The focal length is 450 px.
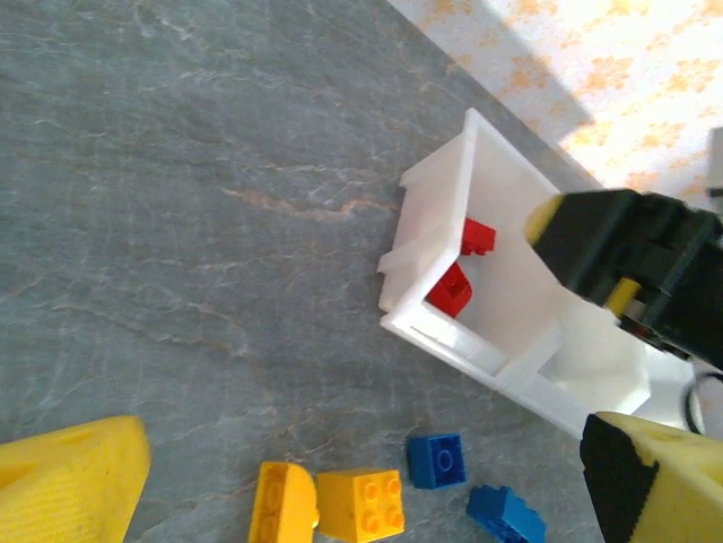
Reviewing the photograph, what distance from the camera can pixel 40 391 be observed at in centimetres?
19.5

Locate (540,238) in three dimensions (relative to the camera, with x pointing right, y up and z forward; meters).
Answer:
(0.107, 0.020, 0.258)

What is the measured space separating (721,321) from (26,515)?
0.260 metres

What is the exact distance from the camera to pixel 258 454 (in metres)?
0.244

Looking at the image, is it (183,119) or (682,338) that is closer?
(682,338)

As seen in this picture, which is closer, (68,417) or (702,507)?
(702,507)

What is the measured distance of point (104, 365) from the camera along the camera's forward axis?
0.213 metres

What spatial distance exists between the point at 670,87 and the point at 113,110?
0.623m

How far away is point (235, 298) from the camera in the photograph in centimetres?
26.4

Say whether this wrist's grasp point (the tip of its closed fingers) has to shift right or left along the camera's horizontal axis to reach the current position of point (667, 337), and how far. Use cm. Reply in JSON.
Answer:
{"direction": "right", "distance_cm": 15.7}

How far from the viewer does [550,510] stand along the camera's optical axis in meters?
0.377

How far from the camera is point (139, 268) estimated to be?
9.29 inches

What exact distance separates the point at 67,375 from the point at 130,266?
6.1 centimetres

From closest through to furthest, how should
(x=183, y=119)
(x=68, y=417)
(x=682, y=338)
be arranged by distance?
(x=68, y=417)
(x=682, y=338)
(x=183, y=119)

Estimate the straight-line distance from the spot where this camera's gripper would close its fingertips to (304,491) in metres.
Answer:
0.149

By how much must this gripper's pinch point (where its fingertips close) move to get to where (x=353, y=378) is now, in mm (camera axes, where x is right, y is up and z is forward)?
(-3, -36, 203)

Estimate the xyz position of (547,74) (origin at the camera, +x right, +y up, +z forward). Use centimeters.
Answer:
(24.0, 24.9, 55.4)

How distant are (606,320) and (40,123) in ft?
1.515

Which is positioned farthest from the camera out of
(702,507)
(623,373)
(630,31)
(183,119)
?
(630,31)

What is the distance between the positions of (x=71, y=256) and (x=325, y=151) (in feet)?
0.638

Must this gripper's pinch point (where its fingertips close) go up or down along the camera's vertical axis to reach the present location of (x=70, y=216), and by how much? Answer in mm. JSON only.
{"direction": "up", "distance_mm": 63}

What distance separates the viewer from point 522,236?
0.387 meters

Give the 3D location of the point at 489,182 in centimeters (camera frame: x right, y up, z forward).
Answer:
(11.9, 8.0, 39.3)

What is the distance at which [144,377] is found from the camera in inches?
8.72

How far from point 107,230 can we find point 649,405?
52.1 centimetres

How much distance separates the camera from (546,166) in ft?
1.917

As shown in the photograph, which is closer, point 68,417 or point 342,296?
point 68,417
